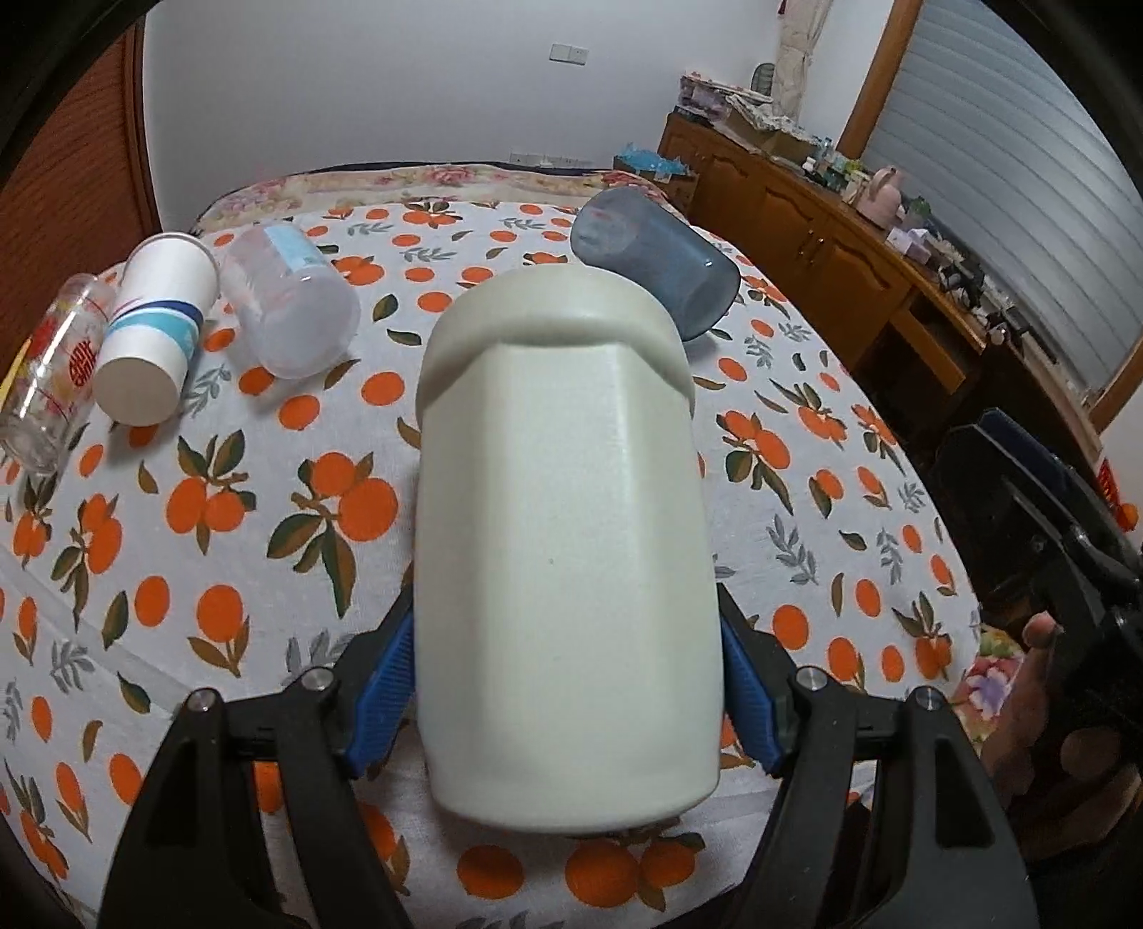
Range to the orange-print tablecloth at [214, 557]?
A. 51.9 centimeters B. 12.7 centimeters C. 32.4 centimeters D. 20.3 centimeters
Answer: B
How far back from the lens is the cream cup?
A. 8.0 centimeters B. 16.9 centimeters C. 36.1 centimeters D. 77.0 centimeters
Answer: A
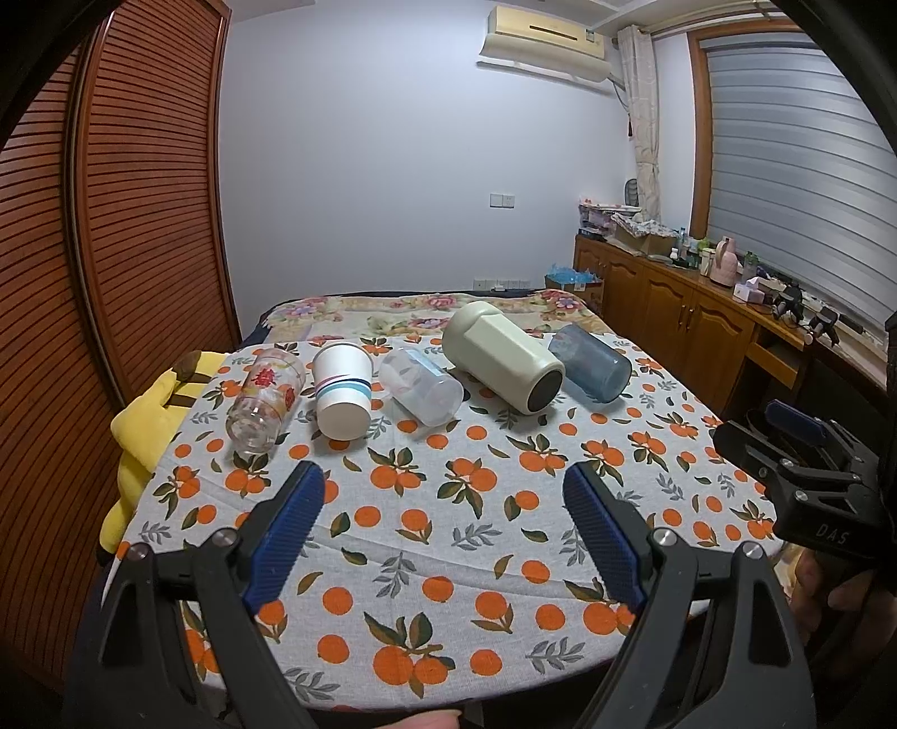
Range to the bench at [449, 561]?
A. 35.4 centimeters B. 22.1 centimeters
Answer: B
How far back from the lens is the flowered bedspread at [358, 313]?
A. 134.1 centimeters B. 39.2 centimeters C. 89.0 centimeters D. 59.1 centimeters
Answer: A
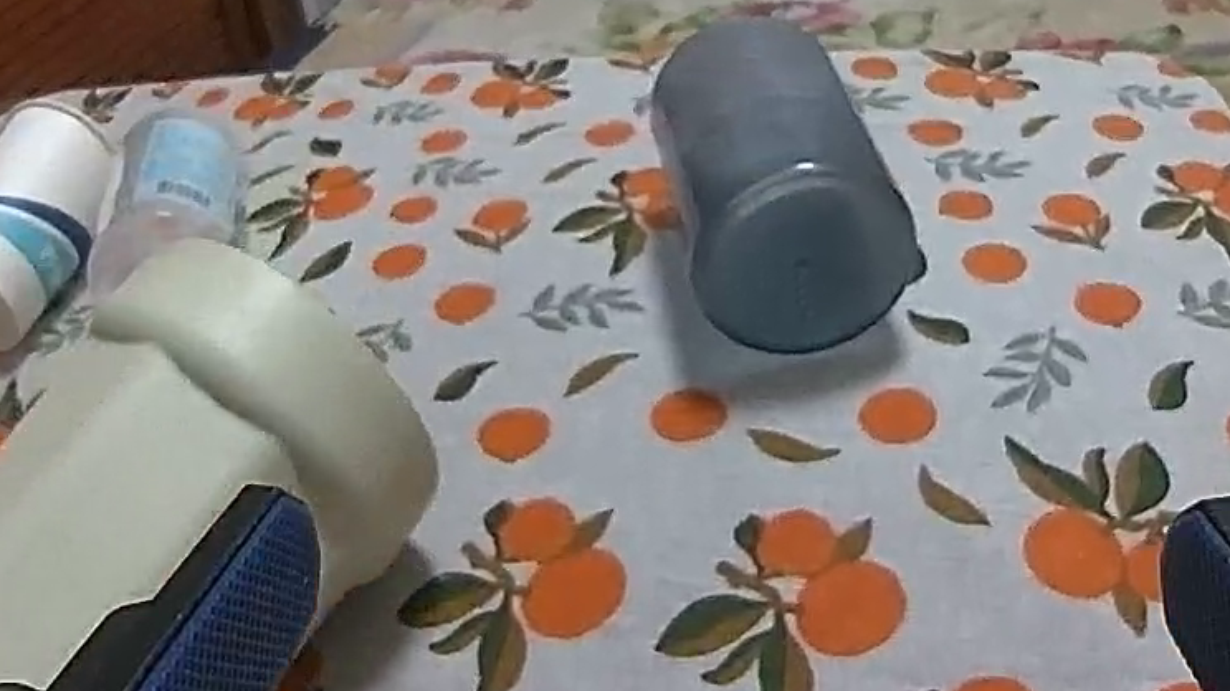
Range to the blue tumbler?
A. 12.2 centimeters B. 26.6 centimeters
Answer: B
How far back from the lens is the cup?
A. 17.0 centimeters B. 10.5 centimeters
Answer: A
